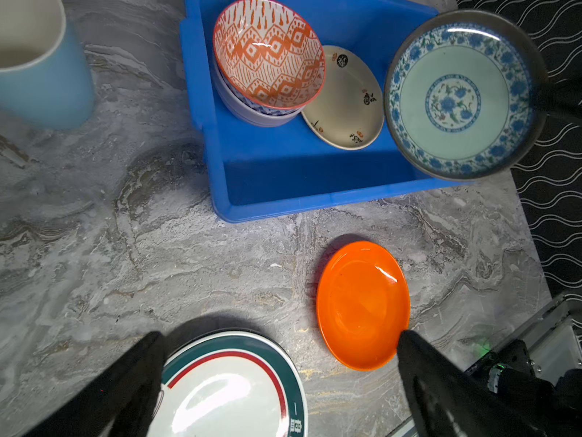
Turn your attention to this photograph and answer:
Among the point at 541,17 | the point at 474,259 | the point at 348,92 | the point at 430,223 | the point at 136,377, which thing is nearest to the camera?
the point at 136,377

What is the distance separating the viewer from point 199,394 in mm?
248

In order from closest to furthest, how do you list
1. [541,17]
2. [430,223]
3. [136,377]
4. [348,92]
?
[136,377], [348,92], [430,223], [541,17]

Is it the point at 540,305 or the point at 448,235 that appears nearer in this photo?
the point at 448,235

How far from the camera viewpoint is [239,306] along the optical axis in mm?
283

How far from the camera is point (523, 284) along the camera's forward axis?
1.681 ft

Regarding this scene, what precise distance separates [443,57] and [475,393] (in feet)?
0.916

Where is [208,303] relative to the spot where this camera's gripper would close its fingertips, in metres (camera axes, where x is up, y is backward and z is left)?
(-0.041, -0.174, 0.087)

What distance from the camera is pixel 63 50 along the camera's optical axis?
15.9cm

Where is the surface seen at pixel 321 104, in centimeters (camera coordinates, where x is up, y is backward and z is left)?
(15.9, -35.7, -4.5)

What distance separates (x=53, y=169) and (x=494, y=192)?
2.341 ft

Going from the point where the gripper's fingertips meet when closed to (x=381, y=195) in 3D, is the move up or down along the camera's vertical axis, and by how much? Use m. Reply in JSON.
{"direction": "up", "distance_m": 0.069}

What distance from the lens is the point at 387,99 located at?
24.0cm

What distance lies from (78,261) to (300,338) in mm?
248

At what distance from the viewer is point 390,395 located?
1.161 ft

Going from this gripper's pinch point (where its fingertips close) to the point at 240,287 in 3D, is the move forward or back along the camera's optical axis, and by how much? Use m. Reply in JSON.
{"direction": "forward", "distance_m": 0.190}

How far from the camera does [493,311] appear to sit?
465 millimetres

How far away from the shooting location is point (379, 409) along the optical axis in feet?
1.127

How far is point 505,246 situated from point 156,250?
24.62 inches

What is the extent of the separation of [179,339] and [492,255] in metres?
0.555

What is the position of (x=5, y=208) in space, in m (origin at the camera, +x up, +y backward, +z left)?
(0.008, -0.209, 0.255)

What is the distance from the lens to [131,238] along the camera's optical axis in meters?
0.246

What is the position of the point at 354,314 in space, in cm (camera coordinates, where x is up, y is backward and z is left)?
(-11.9, -34.1, -8.6)

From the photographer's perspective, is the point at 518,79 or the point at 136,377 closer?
the point at 136,377

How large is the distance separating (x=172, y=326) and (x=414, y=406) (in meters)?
0.240

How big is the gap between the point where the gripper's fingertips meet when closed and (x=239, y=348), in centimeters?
19.0

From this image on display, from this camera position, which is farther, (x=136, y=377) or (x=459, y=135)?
(x=459, y=135)
